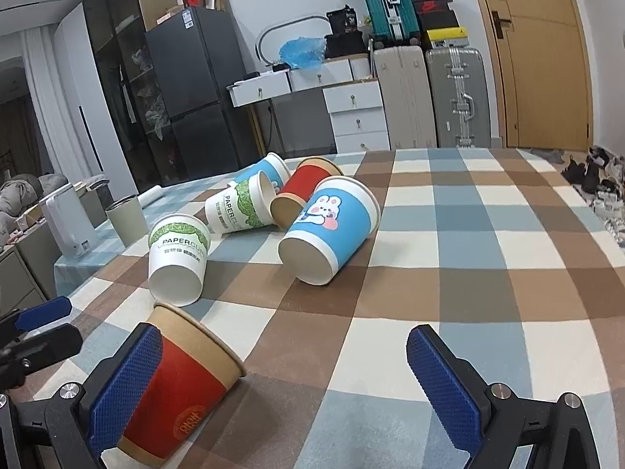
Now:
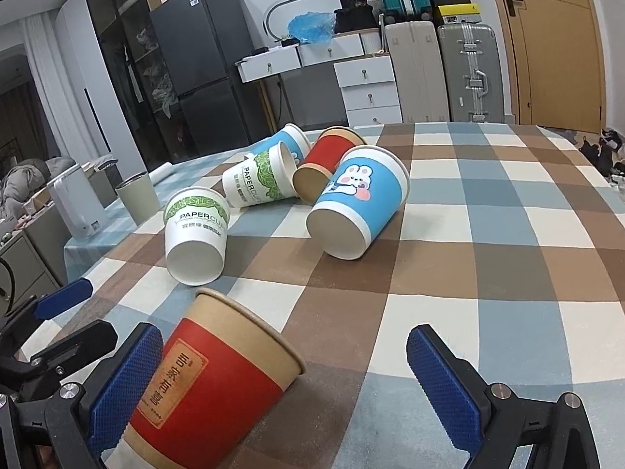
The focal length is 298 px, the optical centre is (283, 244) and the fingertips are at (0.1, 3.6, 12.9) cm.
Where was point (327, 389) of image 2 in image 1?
[289, 403]
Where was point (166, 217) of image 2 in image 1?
[150, 241]
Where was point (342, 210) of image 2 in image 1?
[310, 239]
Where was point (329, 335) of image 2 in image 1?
[294, 354]
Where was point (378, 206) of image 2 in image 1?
[346, 235]
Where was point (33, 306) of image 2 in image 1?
[14, 316]
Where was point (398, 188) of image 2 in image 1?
[366, 217]
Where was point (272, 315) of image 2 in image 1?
[243, 336]
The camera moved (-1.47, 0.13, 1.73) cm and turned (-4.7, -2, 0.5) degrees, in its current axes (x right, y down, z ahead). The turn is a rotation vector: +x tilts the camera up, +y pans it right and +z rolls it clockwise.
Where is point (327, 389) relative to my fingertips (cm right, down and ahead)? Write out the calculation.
Match in image 1: (289, 403)
Lens distortion: too large to triangulate
Depth ~ 15.8 cm
Right of the camera ~ 2.6 cm
Down from the camera ~ 8.4 cm
Offset = (right, down, depth) - fingertips = (2.6, 8.4, 15.8) - (0.1, 3.6, 12.9) = (2.5, 4.8, 2.9) cm
Between the fingers? no
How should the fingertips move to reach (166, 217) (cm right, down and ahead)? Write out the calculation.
Match in image 1: (150, 241)
Lens distortion: small
Without the rotation = (150, 241) rotated by (4.7, 2, -0.5) degrees = (162, 218)
Disparity in x = 162 - 166 = -4 px, too small to triangulate
Depth ~ 30.1 cm
Right of the camera ~ -12.6 cm
Down from the camera ~ -3.0 cm
Offset = (right, down, depth) - fingertips = (-12.6, -3.0, 30.1) - (0.1, 3.6, 12.9) = (-12.7, -6.6, 17.2) cm
Between the fingers? no
